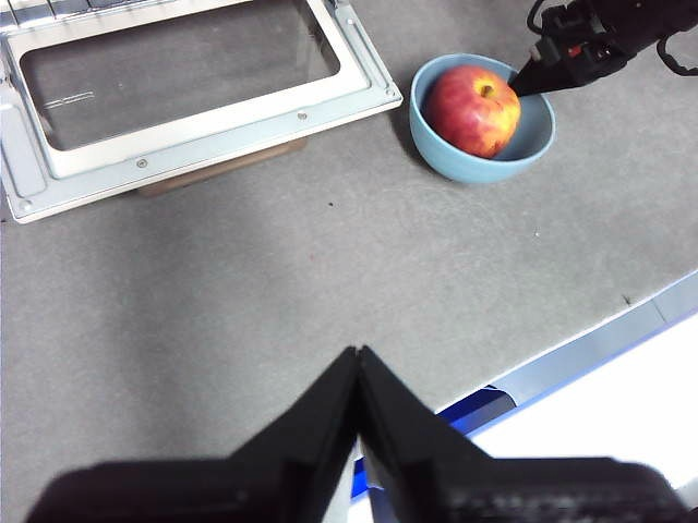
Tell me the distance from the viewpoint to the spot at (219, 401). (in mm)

348 mm.

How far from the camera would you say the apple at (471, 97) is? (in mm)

Its depth is about 391 mm.

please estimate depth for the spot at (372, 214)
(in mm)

The camera is 415 mm from the spot at (372, 214).

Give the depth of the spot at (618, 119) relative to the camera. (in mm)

I'd estimate 498 mm.

